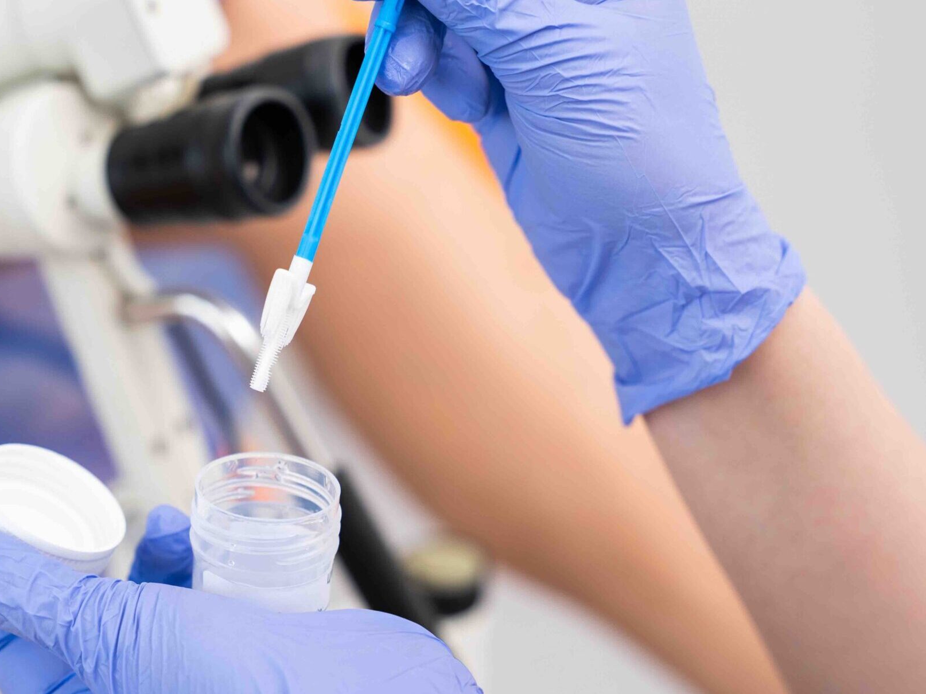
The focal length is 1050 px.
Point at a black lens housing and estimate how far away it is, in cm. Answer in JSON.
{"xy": [214, 160], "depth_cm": 27.5}
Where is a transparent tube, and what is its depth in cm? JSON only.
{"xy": [265, 530], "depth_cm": 22.9}
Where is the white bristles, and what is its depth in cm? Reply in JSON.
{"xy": [281, 317], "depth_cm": 24.6}
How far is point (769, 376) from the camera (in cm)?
28.8
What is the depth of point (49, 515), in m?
0.248
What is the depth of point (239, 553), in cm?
23.0
